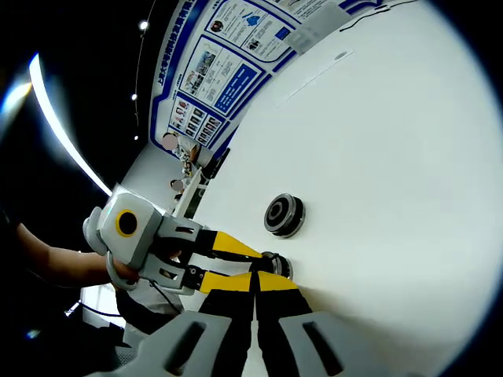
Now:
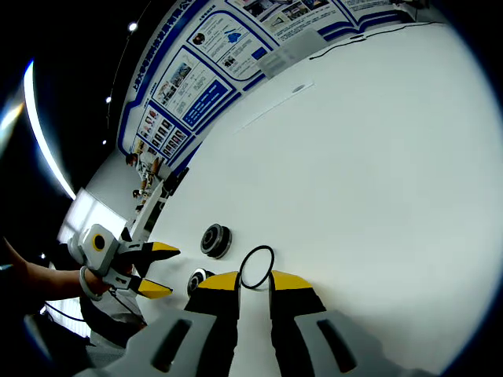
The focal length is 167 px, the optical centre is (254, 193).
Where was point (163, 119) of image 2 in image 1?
[195, 108]
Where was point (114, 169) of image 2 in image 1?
[149, 162]
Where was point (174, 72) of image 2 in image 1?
[198, 61]
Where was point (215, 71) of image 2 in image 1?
[241, 56]
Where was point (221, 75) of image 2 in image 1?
[247, 59]
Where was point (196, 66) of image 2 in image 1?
[219, 53]
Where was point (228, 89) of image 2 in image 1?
[257, 72]
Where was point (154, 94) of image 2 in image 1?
[181, 85]
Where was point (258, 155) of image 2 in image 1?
[318, 118]
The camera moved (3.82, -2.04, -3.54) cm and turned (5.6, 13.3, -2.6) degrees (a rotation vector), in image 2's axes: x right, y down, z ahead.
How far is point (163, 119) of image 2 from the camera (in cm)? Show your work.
In image 1: (195, 108)
Lens distortion: too large to triangulate
Depth by eye ≈ 245.6 cm
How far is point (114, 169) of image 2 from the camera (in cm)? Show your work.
In image 1: (149, 162)
Lens distortion: too large to triangulate
Depth by eye ≈ 318.0 cm
